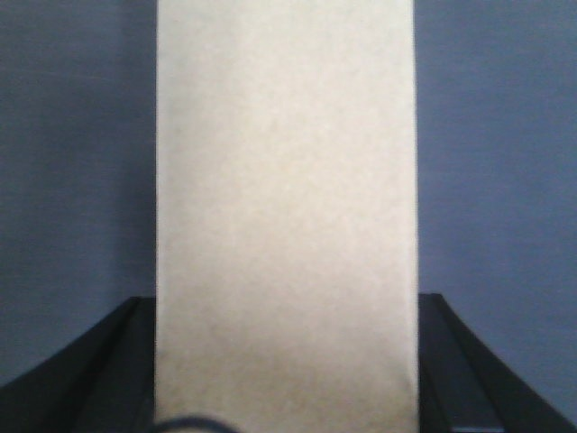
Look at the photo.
The surface at (224, 391) has a depth from the camera of 9 cm.
Of the two, the surface at (133, 97) and the package at pixel (284, 198), the farther is the surface at (133, 97).
The camera sees the surface at (157, 364) at a depth of 9 cm.
The surface at (213, 74) and the package at pixel (284, 198) are 3 cm apart.
The distance of the surface at (217, 249) from the surface at (133, 97) is about 22 cm.
From the lens, the surface at (213, 74) is about 9 cm away.
